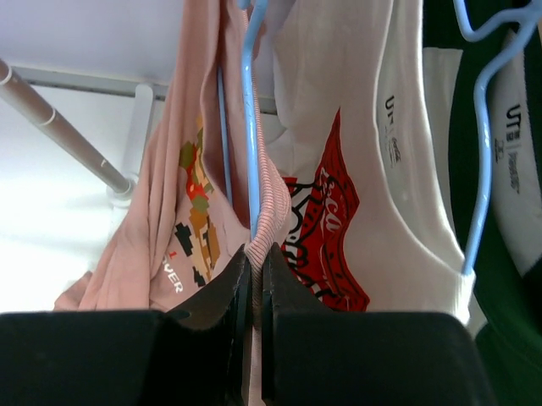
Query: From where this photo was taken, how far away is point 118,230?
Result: 44.0 centimetres
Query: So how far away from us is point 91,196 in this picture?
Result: 52.9 centimetres
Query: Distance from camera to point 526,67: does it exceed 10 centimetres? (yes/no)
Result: Yes
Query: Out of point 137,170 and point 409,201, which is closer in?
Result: Point 409,201
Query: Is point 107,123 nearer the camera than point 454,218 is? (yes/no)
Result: No
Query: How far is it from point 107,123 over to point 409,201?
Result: 53.1 centimetres
